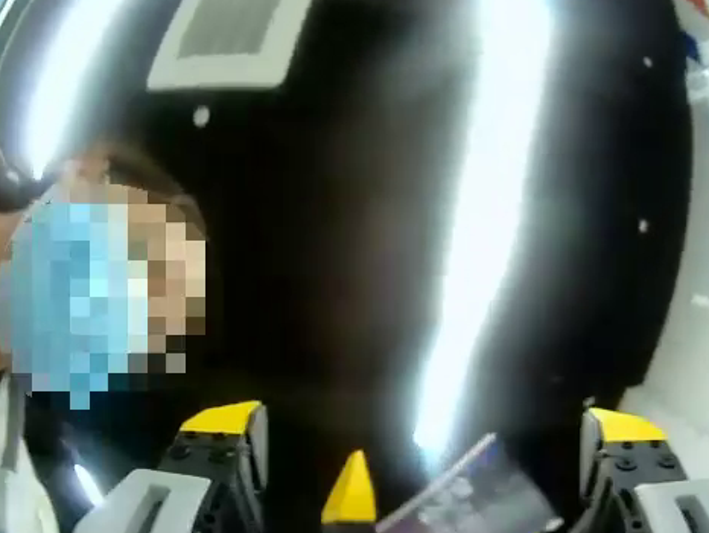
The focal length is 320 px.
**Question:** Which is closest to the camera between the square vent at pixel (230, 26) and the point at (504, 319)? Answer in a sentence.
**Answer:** The square vent at pixel (230, 26) is closer.

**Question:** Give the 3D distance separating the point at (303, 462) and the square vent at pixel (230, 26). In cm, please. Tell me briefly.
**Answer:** 284 cm or so.

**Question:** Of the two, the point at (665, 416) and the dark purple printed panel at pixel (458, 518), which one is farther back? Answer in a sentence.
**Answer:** The point at (665, 416) is the more distant one.

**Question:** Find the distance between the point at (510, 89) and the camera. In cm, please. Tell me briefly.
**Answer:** 158 cm from the camera.

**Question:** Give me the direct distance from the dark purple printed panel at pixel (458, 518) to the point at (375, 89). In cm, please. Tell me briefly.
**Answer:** 193 cm

